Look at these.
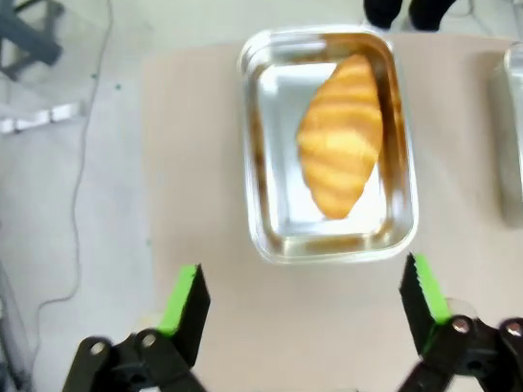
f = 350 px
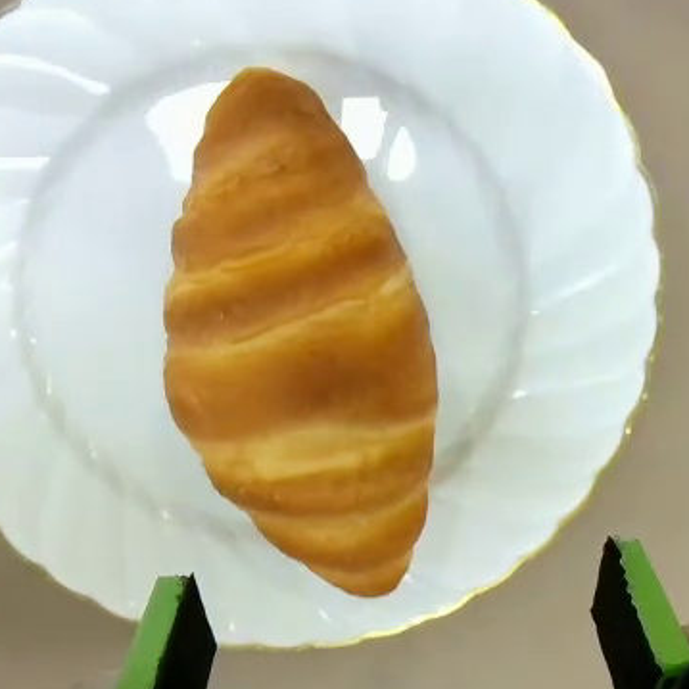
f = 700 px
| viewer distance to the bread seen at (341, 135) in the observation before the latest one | 26.3cm |
